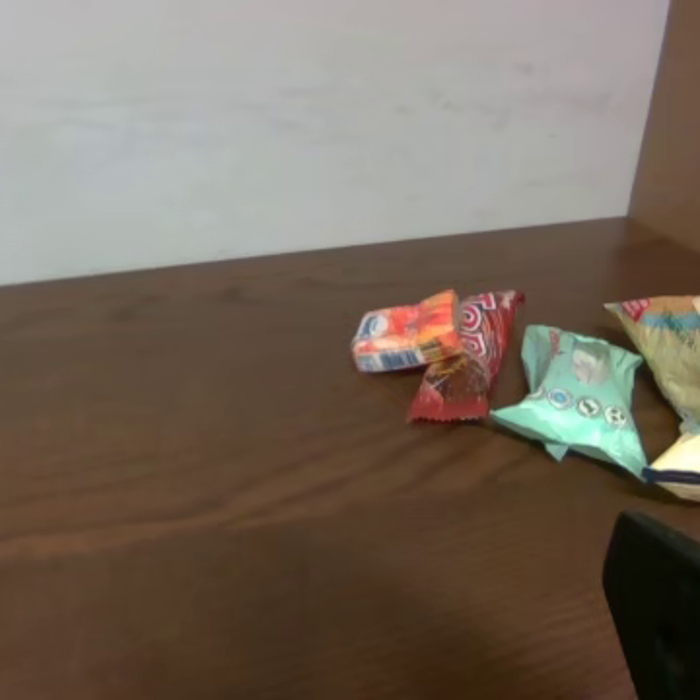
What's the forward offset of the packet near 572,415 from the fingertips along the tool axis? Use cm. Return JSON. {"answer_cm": 23.7}
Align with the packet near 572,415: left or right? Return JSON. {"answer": "right"}
